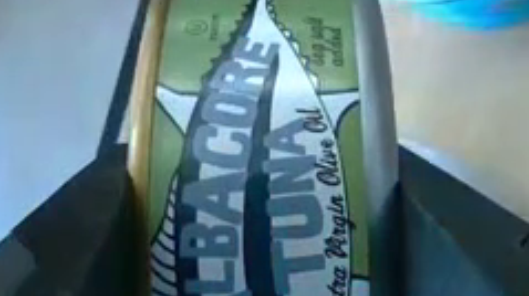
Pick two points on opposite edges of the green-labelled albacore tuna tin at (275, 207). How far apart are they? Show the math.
True size ≈ 3.0 cm
Endpoints: (142, 207), (395, 207)
Size in pixels = 395 - 142 = 253 px
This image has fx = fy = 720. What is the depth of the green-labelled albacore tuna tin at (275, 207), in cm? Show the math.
Depth = focal length × true size / size in pixels = 720 × 3.0 / 253 = 8.5 cm
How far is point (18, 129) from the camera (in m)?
2.103
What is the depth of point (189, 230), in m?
0.086
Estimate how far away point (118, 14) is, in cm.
190.4
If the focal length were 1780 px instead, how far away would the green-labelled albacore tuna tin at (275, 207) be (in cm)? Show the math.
Depth = focal length × true size / size in pixels = 1780 × 3.0 / 253 = 21.1 cm
